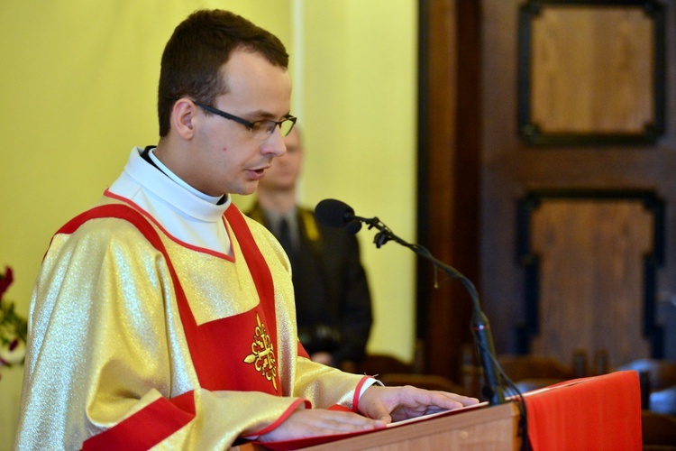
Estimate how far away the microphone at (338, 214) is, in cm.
420.3
